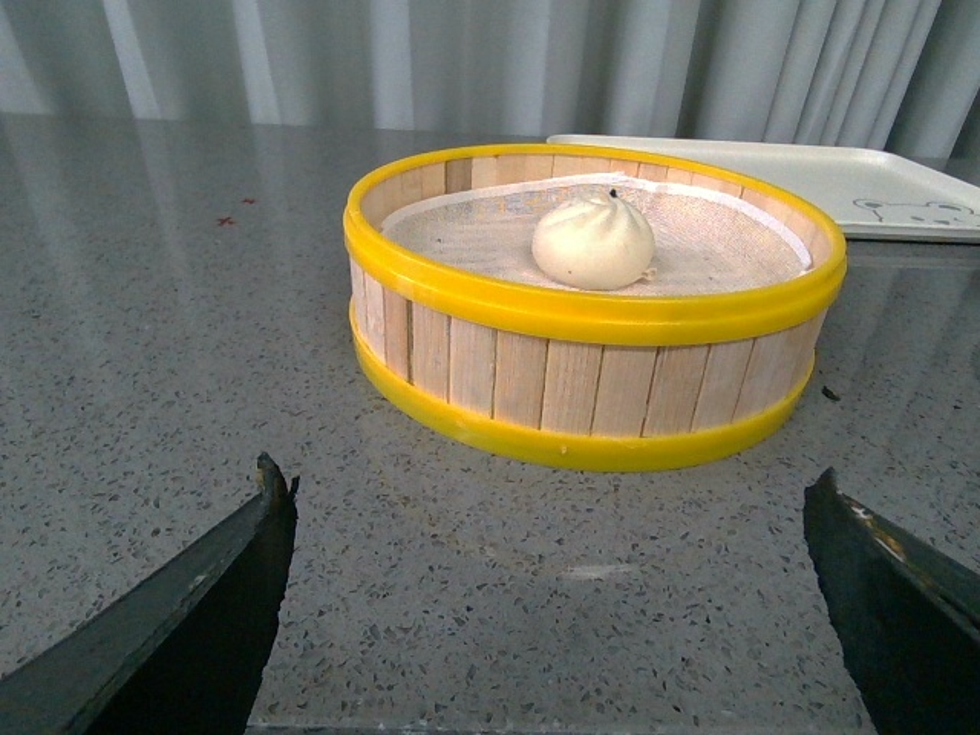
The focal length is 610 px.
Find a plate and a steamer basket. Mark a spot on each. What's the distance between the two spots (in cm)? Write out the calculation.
Plate: pixel (879, 195), depth: about 57.6 cm
Steamer basket: pixel (559, 378), depth: about 20.5 cm
Offset across the image: about 38.9 cm
Depth offset = 57.6 - 20.5 = 37.1 cm
Distance = sqrt(offset across the image^2 + depth offset^2) = sqrt(38.9^2 + 37.1^2) = 53.8 cm
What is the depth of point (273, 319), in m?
0.309
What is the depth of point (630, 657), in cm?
16.0
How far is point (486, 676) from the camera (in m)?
0.155
